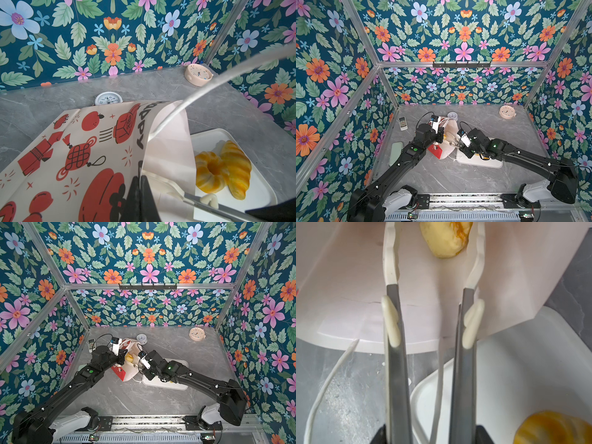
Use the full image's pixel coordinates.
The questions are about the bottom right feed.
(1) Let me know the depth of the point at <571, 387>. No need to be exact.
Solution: Estimated at 26 cm.
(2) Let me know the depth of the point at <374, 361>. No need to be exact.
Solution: Estimated at 27 cm.
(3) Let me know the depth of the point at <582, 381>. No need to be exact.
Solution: Estimated at 26 cm.
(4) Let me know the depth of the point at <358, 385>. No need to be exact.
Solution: Estimated at 26 cm.
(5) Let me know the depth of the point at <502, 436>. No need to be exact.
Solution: Estimated at 25 cm.
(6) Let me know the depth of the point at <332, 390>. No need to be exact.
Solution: Estimated at 26 cm.
